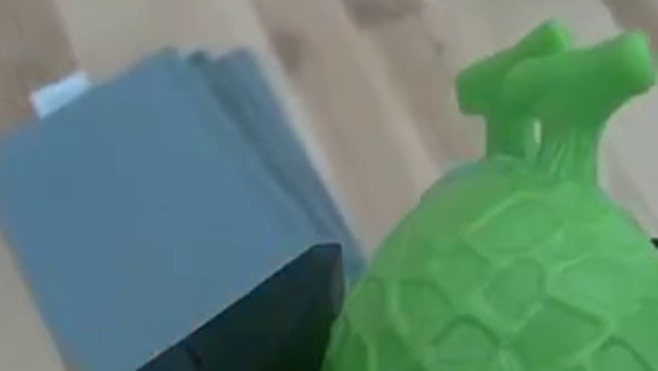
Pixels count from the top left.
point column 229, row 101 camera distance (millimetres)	361
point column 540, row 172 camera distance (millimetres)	89
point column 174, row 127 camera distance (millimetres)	344
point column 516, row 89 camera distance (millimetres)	94
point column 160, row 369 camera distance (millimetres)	72
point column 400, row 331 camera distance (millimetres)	78
